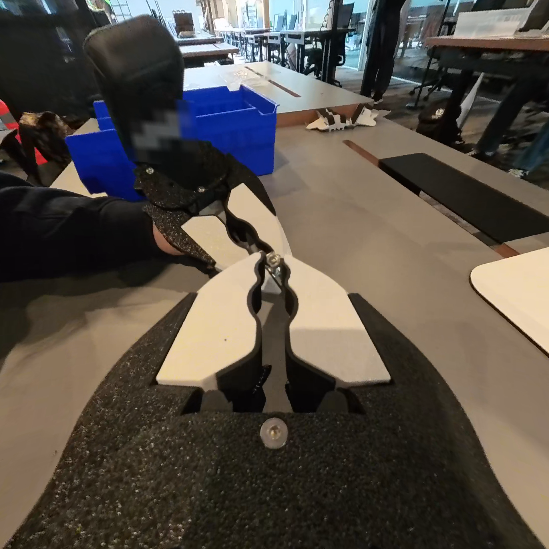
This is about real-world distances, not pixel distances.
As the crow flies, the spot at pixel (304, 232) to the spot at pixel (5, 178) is 328 millimetres.
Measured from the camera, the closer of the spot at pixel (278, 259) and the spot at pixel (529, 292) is the spot at pixel (278, 259).
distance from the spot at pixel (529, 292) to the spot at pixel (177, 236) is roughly 316 millimetres
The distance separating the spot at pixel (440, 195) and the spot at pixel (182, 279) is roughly 376 millimetres.
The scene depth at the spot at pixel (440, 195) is 339 millimetres.
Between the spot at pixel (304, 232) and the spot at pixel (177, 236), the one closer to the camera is the spot at pixel (177, 236).
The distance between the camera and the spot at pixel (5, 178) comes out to 242 millimetres.
